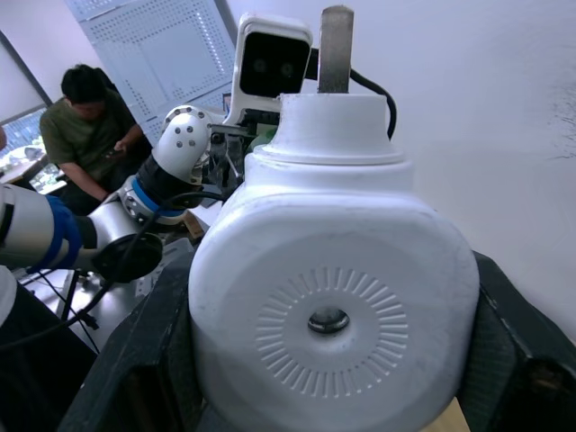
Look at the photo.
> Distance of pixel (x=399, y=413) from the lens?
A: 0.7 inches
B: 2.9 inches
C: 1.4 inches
B: 2.9 inches
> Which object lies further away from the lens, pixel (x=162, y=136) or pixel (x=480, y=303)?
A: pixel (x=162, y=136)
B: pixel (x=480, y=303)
A: pixel (x=162, y=136)
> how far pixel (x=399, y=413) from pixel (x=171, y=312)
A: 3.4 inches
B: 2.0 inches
B: 2.0 inches
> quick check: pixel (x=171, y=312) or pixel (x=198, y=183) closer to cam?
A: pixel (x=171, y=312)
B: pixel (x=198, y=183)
A: pixel (x=171, y=312)
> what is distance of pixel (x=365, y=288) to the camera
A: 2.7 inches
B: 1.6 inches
A: 2.7 inches
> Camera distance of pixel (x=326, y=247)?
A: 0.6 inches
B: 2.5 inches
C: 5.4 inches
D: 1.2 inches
B: 2.5 inches
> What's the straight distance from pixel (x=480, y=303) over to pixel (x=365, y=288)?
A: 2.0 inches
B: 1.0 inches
B: 1.0 inches
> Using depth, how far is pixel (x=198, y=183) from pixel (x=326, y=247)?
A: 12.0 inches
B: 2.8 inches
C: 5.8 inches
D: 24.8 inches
A: 12.0 inches
